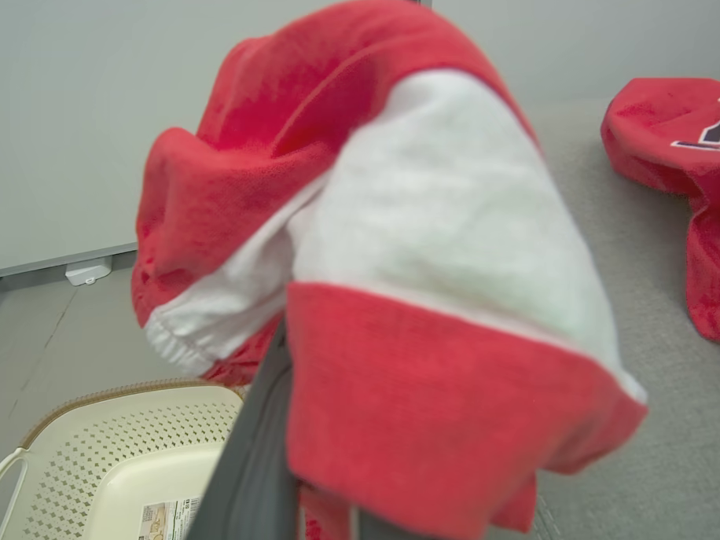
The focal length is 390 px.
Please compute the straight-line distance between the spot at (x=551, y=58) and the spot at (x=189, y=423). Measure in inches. about 33.2 in
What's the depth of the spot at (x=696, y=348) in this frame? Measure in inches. about 8.4 in
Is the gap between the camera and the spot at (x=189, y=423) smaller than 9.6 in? no
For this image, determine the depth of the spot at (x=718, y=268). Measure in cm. about 21.3 cm
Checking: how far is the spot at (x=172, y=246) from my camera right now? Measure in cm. about 8.2 cm
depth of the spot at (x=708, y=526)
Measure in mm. about 164 mm
